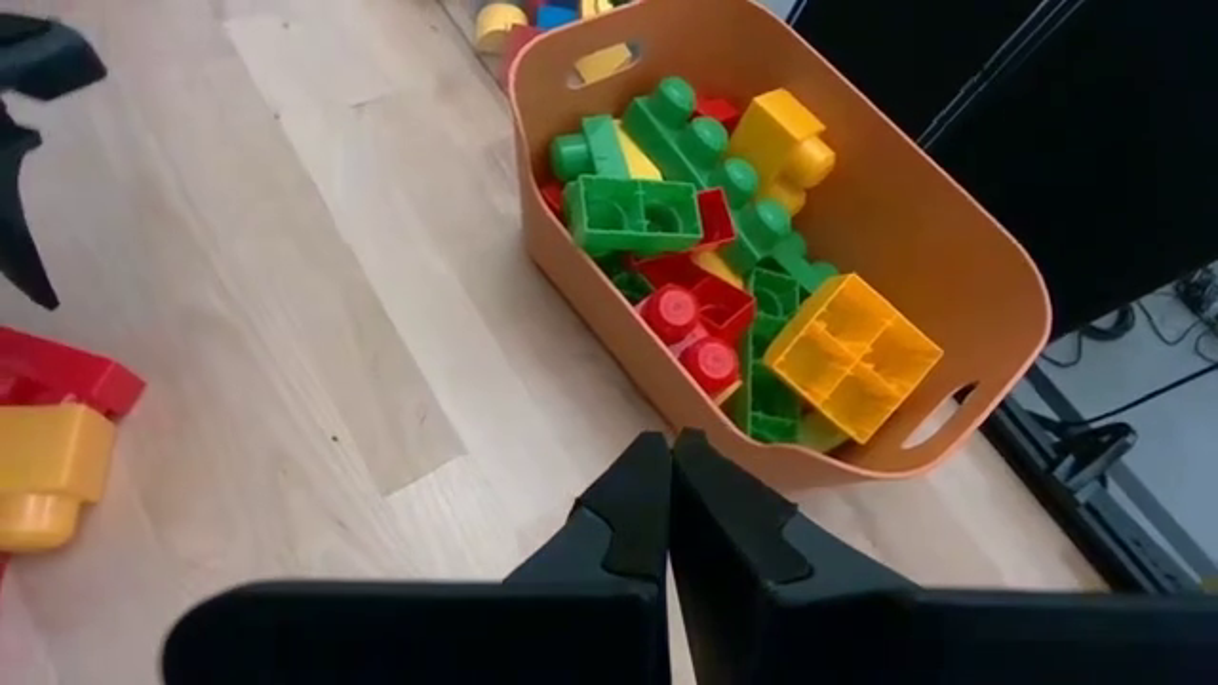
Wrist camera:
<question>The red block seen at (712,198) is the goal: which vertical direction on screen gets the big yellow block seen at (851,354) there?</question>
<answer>up</answer>
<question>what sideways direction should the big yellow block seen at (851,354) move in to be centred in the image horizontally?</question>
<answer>left</answer>
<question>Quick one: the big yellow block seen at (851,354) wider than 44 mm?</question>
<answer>yes</answer>
